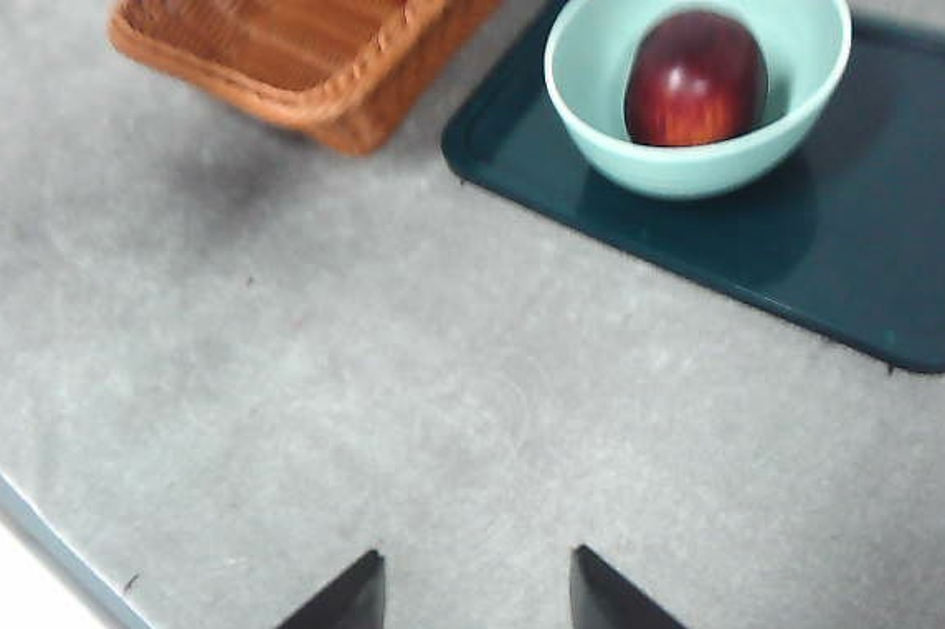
Getting the TCP in line with the wicker basket near [304, 50] takes 10.1 cm left and 10.2 cm up.
The straight-line distance between the gripper tips and the whole fruit near [693, 78] is 25.2 cm.
To land the fingertips on the dark tray near [858, 248], translate the gripper 15.8 cm right, 1.7 cm up and 20.5 cm forward.
The in-plane displacement between the gripper axis and the bowl near [593, 99] amounts to 5.5 cm right and 7.4 cm up.
The approach-axis offset between the TCP and the bowl near [593, 99] is 26.5 cm.
The along-axis distance from the fingertips to the wicker basket near [304, 50] works out to 38.5 cm.
